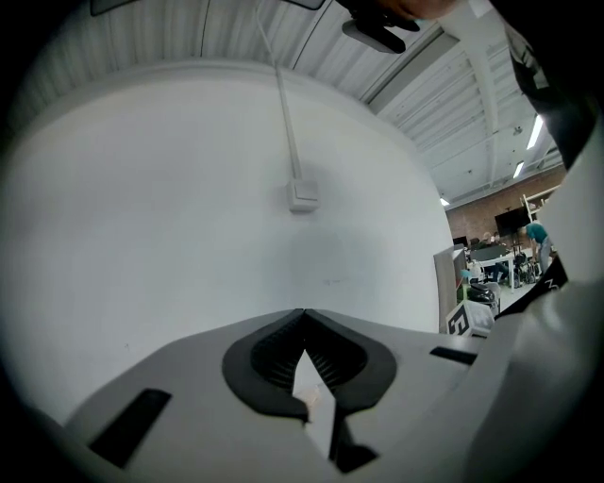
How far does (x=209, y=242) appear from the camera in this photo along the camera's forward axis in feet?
0.976

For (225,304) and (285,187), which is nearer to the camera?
(225,304)

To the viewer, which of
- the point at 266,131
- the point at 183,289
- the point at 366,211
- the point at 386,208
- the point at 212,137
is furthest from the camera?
the point at 386,208

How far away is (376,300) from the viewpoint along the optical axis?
0.477 m

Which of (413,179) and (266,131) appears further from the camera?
(413,179)

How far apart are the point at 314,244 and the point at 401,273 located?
483 mm

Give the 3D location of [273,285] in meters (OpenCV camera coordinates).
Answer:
(-0.072, 0.111, 0.340)

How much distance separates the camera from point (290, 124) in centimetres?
49.3

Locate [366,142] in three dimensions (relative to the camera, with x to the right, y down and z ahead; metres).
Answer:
(0.396, -0.602, 0.734)

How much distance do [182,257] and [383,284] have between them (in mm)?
658

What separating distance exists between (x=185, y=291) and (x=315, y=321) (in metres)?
0.316

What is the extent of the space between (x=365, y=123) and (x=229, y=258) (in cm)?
125.4

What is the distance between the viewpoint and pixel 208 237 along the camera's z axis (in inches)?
11.78

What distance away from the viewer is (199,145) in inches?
12.83

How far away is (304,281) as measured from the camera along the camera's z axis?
1.236ft

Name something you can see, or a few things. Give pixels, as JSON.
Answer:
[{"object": "cable", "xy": [290, 128]}]

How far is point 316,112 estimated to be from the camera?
601 mm

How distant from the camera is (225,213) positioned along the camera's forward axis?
32.7 cm
